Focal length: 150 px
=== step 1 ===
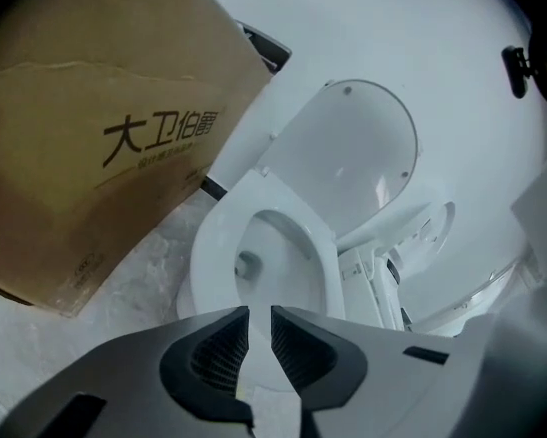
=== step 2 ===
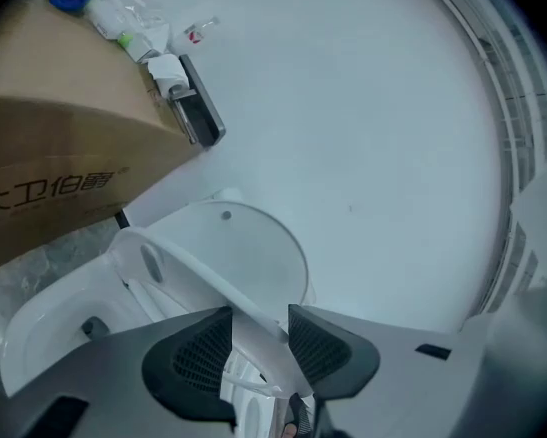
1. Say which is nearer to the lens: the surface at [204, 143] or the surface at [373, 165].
the surface at [204, 143]
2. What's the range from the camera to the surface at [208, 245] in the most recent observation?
approx. 26.0 cm
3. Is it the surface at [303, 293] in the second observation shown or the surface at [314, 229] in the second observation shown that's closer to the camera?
the surface at [303, 293] in the second observation shown
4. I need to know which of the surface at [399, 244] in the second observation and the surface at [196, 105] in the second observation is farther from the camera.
the surface at [399, 244] in the second observation
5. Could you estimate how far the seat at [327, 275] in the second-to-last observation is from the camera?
approx. 35.9 cm
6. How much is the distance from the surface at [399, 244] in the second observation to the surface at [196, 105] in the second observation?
approx. 92.1 cm
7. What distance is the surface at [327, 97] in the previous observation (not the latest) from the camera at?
approx. 29.7 cm
